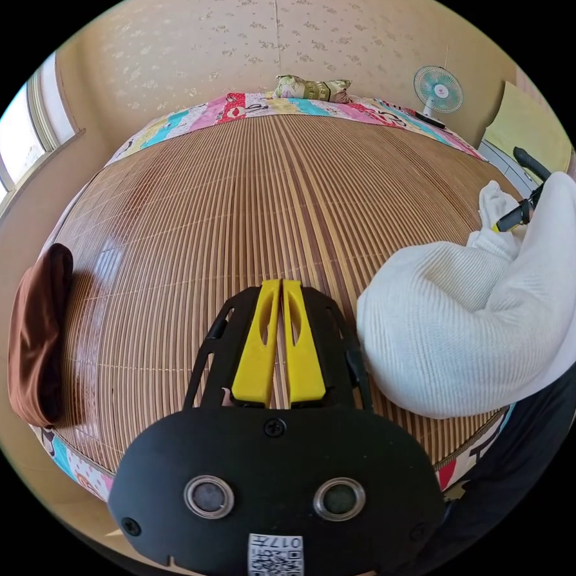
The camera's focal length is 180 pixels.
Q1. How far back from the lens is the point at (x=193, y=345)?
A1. roughly 16.4 cm

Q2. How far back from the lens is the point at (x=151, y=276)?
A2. roughly 19.9 cm

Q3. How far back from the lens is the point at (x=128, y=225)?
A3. roughly 24.3 cm

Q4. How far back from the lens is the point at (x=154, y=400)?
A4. roughly 13.8 cm

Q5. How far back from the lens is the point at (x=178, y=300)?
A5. roughly 18.4 cm

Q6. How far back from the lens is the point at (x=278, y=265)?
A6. roughly 20.2 cm

